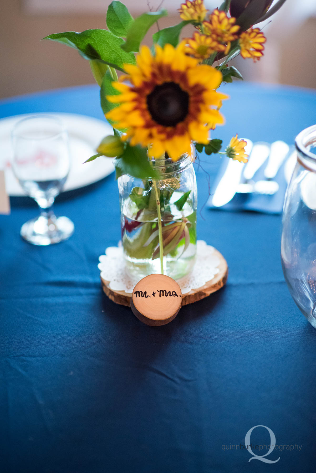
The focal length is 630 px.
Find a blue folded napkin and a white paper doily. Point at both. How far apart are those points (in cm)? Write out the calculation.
Blue folded napkin: at (253, 197), depth ≈ 90.2 cm
White paper doily: at (186, 283), depth ≈ 73.5 cm
Gap in the image plane ≈ 15.3 cm
Depth gap = 90.2 − 73.5 = 16.7 cm
Total distance = √(gap in the image plane² + depth gap²) = √(15.3² + 16.7²) = 22.6 cm
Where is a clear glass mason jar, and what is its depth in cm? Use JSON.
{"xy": [160, 225], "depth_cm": 68.1}
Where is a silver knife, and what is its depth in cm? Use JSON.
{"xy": [230, 179], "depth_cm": 92.4}
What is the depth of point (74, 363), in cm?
66.6
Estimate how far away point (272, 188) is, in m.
0.908
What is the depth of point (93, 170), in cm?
95.1
